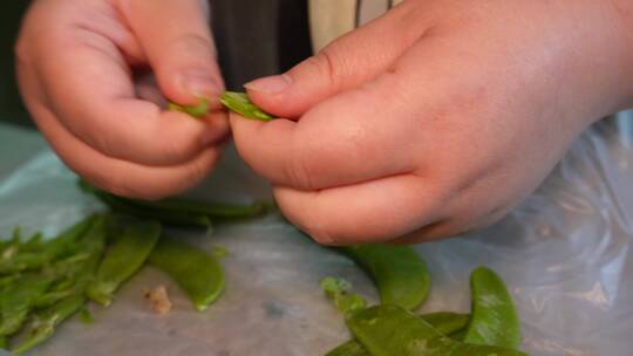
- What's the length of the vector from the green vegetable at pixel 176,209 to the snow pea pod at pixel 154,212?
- 0.9 centimetres
